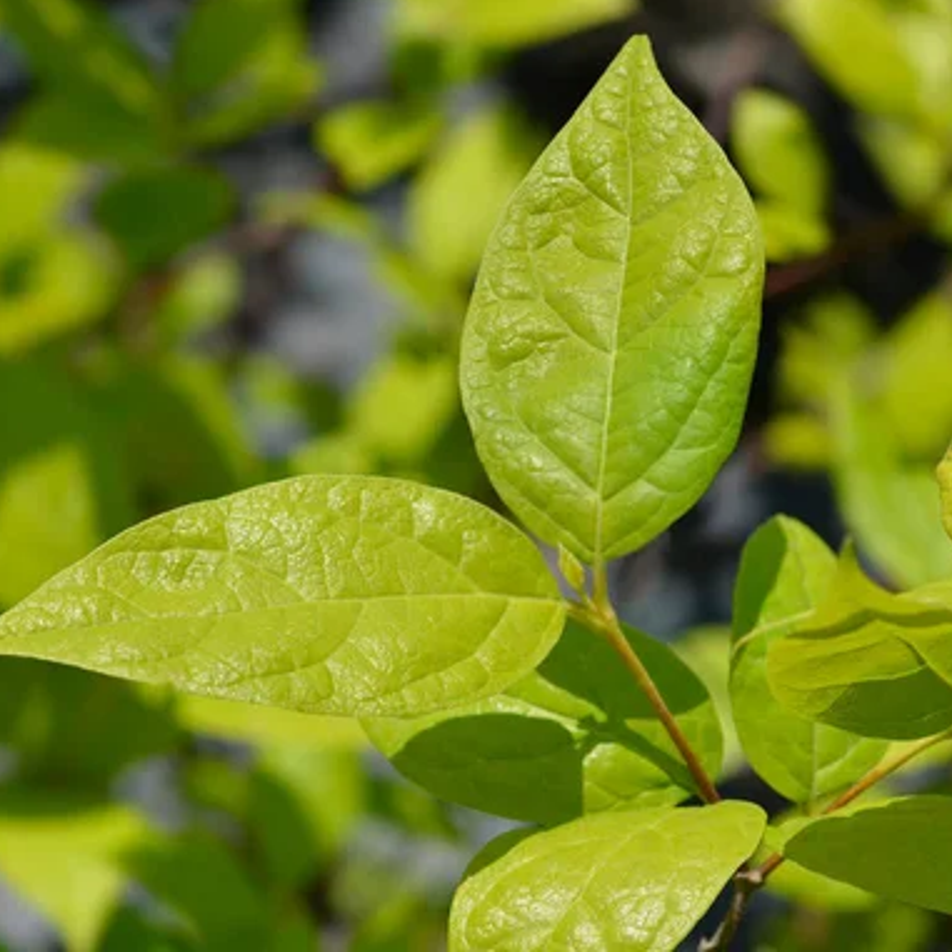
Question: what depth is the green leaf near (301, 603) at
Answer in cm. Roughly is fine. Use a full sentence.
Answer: The green leaf near (301, 603) is at a depth of 25 cm.

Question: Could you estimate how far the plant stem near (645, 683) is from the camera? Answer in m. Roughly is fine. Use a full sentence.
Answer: In this image, the depth of the plant stem near (645, 683) is roughly 0.27 m.

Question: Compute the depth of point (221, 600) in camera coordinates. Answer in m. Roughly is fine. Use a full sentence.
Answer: Point (221, 600) appears at a camera distance of 0.25 m.

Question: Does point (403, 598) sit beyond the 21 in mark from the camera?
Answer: no

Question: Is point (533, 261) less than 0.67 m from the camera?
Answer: yes

